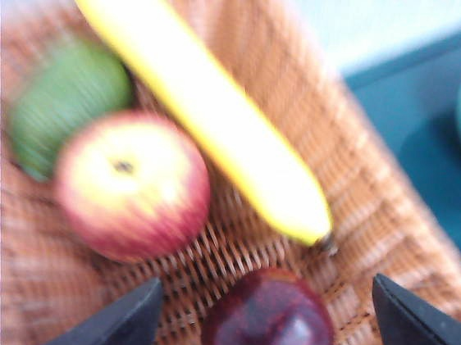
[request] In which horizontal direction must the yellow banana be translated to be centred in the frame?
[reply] Right
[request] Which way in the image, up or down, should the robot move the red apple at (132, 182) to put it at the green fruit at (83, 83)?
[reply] Up
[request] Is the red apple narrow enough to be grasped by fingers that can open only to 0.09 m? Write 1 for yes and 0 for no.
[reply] 1
